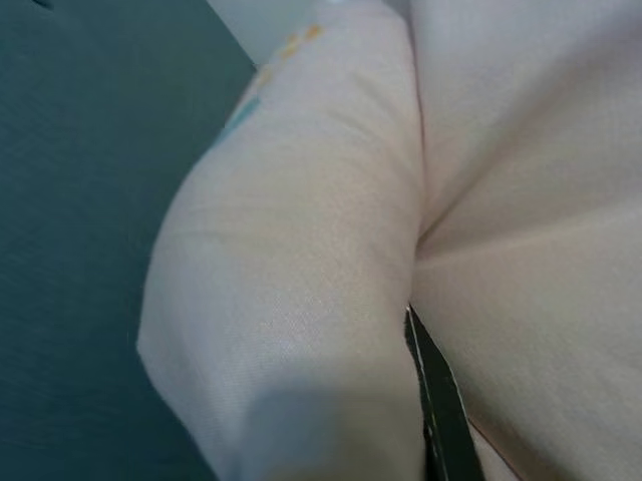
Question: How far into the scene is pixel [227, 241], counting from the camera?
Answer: 2.9 in.

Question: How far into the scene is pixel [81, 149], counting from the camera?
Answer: 10.4 in.

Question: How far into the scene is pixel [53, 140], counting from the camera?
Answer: 9.8 in.

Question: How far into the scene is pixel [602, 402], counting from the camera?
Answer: 2.8 in.

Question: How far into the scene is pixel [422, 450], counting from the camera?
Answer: 2.7 in.

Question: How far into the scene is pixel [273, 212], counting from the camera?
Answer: 2.9 in.

